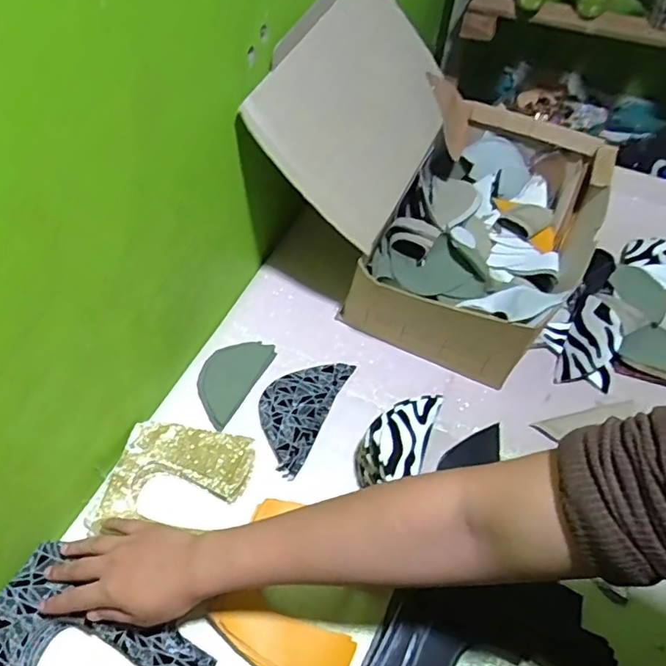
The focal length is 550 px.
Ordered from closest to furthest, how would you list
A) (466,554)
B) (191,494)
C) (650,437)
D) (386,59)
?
(650,437)
(466,554)
(191,494)
(386,59)

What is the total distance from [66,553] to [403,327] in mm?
409

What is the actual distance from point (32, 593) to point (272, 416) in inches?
11.07

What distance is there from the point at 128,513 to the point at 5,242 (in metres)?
0.288

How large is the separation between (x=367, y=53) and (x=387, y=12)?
4.5cm

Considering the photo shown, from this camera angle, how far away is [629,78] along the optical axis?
3.590 ft

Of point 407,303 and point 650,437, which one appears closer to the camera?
point 650,437

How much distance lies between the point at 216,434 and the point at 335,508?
0.216 m

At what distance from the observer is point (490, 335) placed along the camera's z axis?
0.567m

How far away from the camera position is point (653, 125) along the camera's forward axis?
1021 millimetres

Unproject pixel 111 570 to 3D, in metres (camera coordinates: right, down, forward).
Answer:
(-0.177, 0.191, 0.403)

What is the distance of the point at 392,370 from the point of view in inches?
25.13

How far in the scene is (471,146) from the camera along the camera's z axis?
0.775 meters

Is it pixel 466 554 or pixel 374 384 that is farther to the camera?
pixel 374 384

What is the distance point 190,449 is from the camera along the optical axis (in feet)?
1.774

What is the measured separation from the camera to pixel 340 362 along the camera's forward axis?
2.062 ft

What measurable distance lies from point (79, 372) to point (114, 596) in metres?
0.180

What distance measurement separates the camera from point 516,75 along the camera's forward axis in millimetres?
1180

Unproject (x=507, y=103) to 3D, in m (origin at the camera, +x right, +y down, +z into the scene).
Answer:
(0.302, -0.403, 1.075)

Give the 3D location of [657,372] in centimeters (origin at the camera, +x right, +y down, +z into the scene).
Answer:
(34.8, 4.8, 64.6)

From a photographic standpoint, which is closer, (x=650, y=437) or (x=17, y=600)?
(x=650, y=437)

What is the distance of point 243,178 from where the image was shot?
56.6 cm

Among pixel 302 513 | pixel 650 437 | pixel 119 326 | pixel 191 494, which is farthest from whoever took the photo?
pixel 191 494
